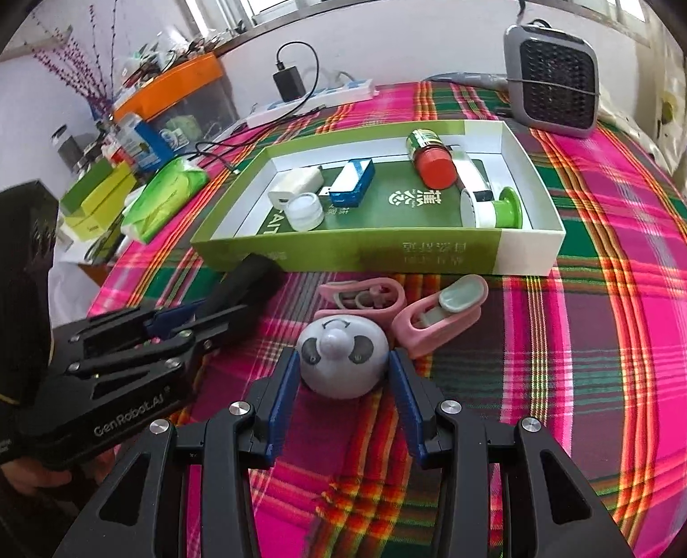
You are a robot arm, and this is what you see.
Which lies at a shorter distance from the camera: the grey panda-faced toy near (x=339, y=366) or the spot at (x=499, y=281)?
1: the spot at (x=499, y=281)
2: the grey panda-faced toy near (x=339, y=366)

2

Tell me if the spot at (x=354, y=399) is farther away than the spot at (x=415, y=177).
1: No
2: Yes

1

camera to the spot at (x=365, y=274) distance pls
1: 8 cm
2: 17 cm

2

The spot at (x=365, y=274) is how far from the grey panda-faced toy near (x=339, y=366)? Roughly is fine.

7 cm

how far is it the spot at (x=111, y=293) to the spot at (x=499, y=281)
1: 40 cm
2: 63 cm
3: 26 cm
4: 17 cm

1

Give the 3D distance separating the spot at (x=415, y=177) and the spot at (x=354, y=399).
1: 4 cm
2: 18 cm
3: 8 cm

2

